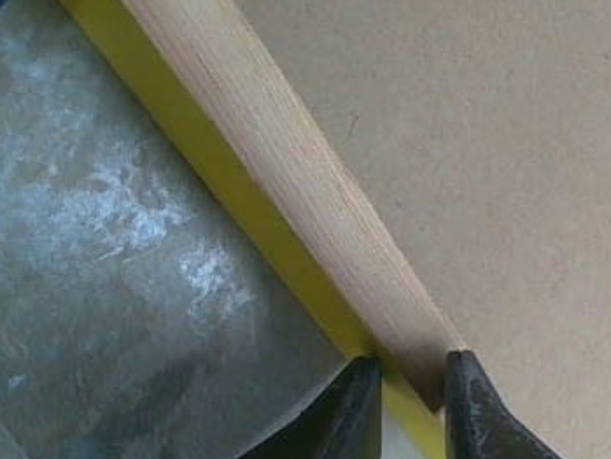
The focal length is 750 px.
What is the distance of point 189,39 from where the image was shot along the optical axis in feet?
0.383

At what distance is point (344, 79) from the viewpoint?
14.6 centimetres

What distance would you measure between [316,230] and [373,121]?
0.100ft

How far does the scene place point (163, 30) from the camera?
11.5 centimetres

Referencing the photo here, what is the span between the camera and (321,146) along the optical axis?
0.130 metres

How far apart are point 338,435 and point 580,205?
113 mm

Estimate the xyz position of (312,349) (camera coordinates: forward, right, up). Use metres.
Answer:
(0.152, 0.002, -0.024)

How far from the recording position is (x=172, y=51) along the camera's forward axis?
117 mm

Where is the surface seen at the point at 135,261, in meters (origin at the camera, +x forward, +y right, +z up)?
(0.132, -0.027, -0.005)

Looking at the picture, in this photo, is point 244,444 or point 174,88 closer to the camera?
point 174,88

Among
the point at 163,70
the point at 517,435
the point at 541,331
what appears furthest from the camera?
the point at 541,331

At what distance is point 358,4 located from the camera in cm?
14.6

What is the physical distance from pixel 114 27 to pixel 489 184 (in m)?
0.087

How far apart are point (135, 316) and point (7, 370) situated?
0.020 meters

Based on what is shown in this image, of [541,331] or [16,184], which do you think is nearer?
[16,184]

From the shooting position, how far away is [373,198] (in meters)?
0.152

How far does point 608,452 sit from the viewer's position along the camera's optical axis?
0.200 meters

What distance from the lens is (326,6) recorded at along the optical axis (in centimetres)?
14.2

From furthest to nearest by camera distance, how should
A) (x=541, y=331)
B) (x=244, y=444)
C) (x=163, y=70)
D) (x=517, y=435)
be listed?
(x=541, y=331)
(x=244, y=444)
(x=163, y=70)
(x=517, y=435)

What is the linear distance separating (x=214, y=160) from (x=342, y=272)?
0.096 ft

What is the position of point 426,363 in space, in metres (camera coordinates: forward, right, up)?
(0.149, 0.024, -0.027)

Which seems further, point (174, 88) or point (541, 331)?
point (541, 331)
